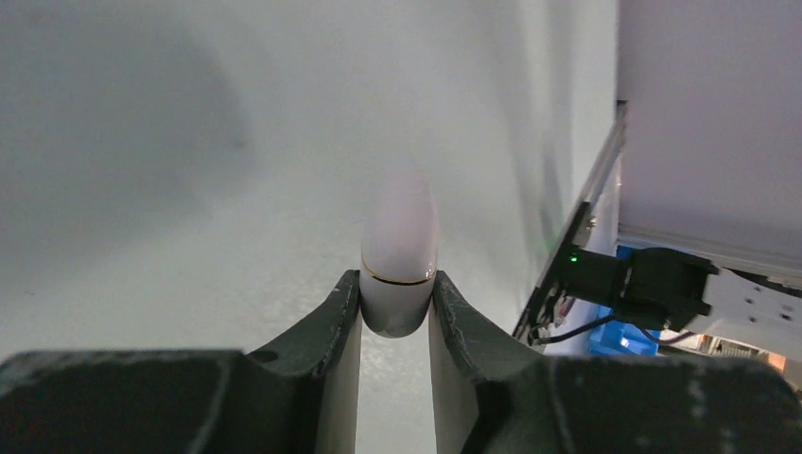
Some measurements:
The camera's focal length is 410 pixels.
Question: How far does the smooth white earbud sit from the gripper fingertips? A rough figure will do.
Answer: Around 4 centimetres, I'd say.

